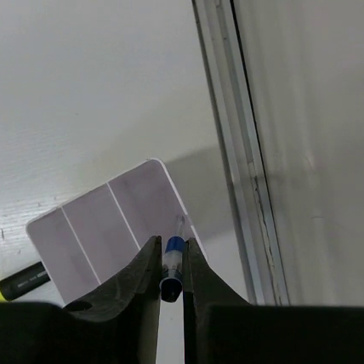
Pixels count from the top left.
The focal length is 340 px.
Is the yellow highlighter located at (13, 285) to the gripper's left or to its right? left
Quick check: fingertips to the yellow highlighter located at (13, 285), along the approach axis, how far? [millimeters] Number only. 85
